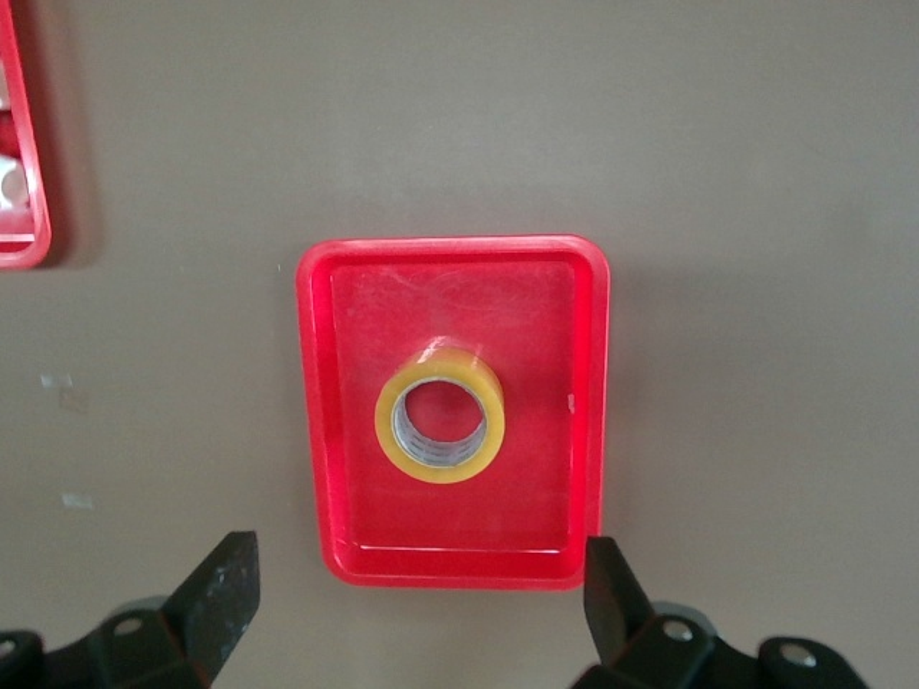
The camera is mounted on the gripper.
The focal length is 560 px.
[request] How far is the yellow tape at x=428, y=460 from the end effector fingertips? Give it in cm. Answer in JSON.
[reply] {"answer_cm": 33.5}
